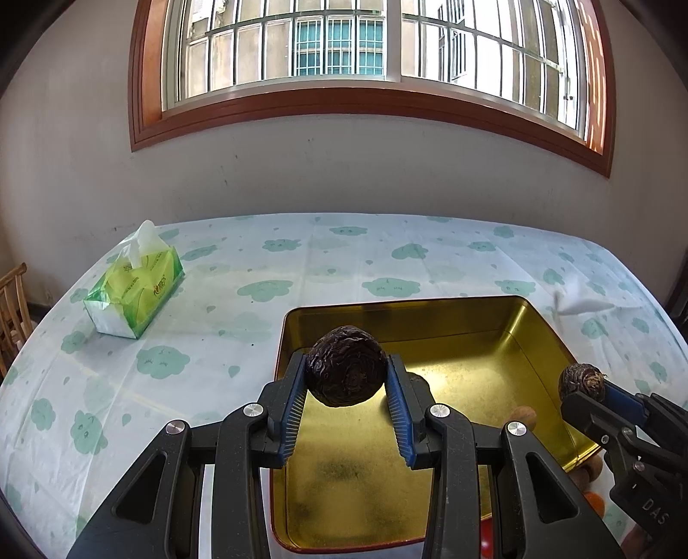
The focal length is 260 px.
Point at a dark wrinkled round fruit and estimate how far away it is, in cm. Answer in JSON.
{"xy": [345, 363], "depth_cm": 10.6}
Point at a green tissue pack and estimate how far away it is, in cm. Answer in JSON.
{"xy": [130, 293], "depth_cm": 22.7}
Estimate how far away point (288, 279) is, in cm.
33.9
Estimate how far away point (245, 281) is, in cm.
33.5
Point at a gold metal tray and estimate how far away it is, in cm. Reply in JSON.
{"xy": [488, 356], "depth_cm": 23.0}
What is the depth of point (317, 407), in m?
0.192
